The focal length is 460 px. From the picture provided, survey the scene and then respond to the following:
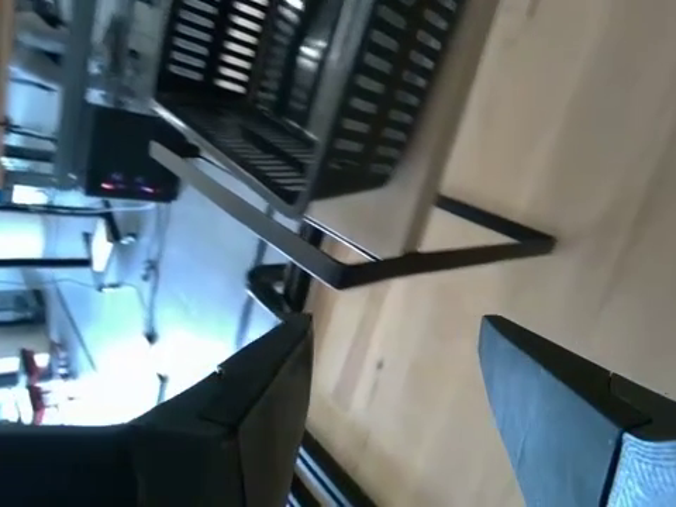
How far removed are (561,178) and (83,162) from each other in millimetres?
2690

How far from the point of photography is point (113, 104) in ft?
8.870

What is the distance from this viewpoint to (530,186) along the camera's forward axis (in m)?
0.299

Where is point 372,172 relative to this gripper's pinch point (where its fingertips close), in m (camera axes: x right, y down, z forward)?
(-0.003, -0.051, 0.066)

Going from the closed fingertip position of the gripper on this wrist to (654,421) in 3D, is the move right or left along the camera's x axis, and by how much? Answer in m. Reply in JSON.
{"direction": "right", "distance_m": 0.025}

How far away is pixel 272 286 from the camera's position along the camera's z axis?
484 mm

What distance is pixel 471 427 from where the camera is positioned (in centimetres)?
33.1

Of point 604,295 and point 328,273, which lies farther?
point 604,295

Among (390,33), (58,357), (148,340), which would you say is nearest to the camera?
(390,33)

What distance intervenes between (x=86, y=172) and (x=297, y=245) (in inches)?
105.21

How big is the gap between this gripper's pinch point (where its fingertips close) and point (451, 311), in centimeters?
24.7

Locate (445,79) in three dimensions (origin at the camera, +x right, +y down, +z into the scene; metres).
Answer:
(0.041, -0.066, 0.172)

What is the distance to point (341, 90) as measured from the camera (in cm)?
13.8

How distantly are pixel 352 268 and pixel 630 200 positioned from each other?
186mm

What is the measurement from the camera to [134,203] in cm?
328.7

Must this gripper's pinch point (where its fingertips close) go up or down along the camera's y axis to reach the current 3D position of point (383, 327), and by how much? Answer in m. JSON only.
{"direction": "down", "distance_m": 0.044}

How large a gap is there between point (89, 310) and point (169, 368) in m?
1.590

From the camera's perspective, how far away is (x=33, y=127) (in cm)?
306.3

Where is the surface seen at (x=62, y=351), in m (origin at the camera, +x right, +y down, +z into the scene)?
(-2.511, 0.897, 4.278)

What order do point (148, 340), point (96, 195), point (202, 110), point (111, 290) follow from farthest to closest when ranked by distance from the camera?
1. point (111, 290)
2. point (148, 340)
3. point (96, 195)
4. point (202, 110)

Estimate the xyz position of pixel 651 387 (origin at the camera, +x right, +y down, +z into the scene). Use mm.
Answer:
(176, 76, 244)

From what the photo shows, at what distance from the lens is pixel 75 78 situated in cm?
251.1

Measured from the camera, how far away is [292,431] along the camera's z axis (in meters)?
0.087

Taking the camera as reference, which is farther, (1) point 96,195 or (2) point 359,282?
(1) point 96,195

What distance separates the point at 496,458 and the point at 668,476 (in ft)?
0.987

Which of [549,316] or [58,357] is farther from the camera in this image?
[58,357]

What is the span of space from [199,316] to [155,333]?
2.086ft
